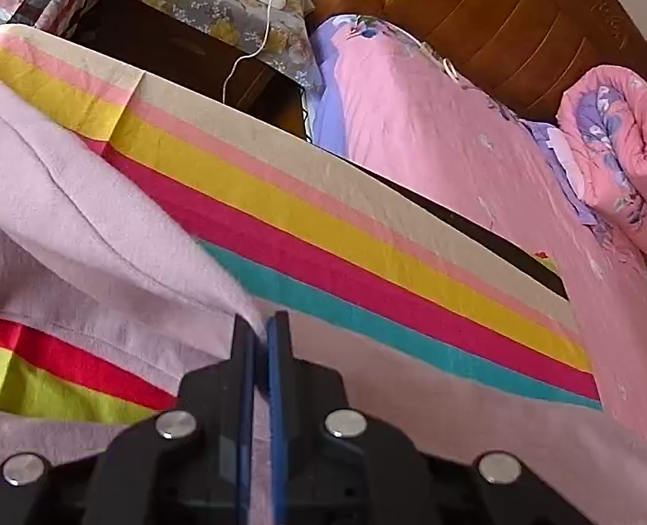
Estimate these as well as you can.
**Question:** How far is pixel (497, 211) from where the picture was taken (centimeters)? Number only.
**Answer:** 98.6

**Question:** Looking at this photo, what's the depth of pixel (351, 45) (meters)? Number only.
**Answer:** 1.148

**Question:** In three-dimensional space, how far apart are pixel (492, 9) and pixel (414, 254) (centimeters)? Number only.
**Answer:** 122.9

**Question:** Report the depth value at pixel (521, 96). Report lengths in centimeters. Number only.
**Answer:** 155.9

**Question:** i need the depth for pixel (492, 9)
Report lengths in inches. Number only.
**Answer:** 51.3

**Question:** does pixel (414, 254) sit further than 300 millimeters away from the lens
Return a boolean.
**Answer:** true

